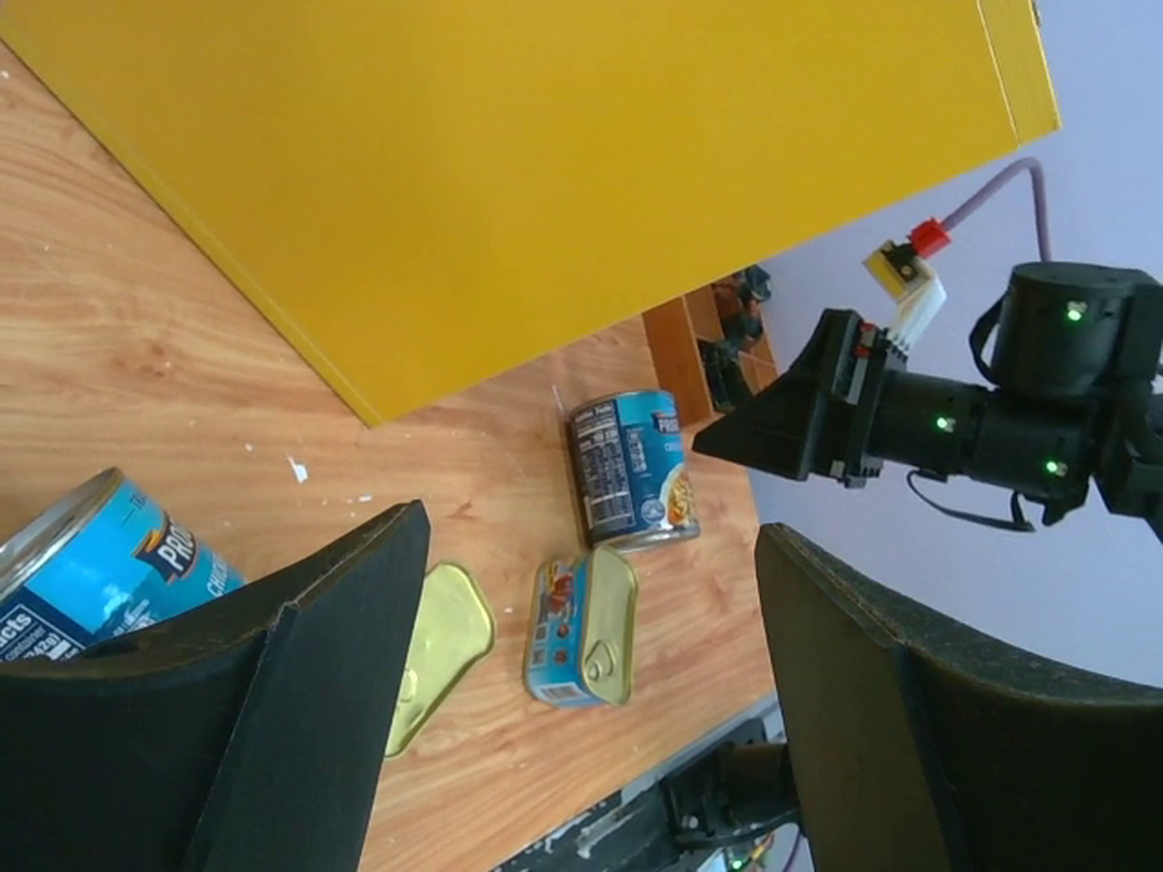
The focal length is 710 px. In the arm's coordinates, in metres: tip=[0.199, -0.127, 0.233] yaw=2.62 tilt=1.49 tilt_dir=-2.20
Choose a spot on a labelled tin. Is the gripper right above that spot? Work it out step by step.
Labelled tin: at (578, 654)
Going straight down, the gripper lands at: (108, 674)
Gap right in the image ≈ 0.235 m
Gap up in the image ≈ 0.059 m
Image right, in the arm's axes = (cos(yaw), sin(yaw)) = (cos(2.62), sin(2.62)) = (-0.867, 0.498)
Image up, in the arm's axes = (-sin(yaw), cos(yaw)) = (-0.498, -0.867)
Move = gap right × image right + gap up × image up = 0.235 × (-0.867, 0.498) + 0.059 × (-0.498, -0.867) = (-0.233, 0.066) m
New position = tip + move = (0.199, -0.127) + (-0.233, 0.066) = (-0.034, -0.061) m
Length of the move = √((-0.233)² + 0.066²) = 0.242 m
Lined up (within 0.02 m)? 0.242 ≥ 0.02, so no
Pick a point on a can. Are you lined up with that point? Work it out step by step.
Can: at (636, 495)
Going straight down, the gripper lands at: (108, 674)
Gap right in the image ≈ 0.273 m
Gap up in the image ≈ 0.181 m
Image right, in the arm's axes = (cos(yaw), sin(yaw)) = (cos(2.62), sin(2.62)) = (-0.867, 0.498)
Image up, in the arm's axes = (-sin(yaw), cos(yaw)) = (-0.498, -0.867)
Move = gap right × image right + gap up × image up = 0.273 × (-0.867, 0.498) + 0.181 × (-0.498, -0.867) = (-0.327, -0.021) m
New position = tip + move = (0.199, -0.127) + (-0.327, -0.021) = (-0.128, -0.148) m
Length of the move = √((-0.327)² + (-0.021)²) = 0.328 m
Lined up (within 0.02 m)? 0.328 ≥ 0.02, so no
